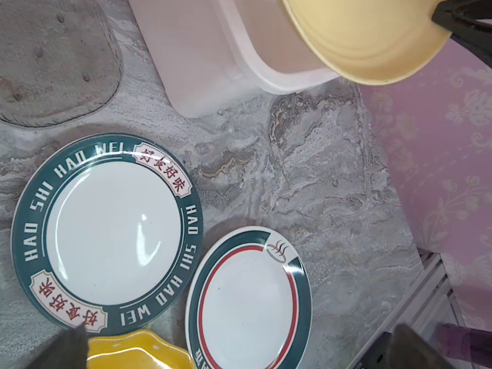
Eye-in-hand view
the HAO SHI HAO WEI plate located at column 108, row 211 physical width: 17.8 centimetres
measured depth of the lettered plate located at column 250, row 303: 41.8 centimetres
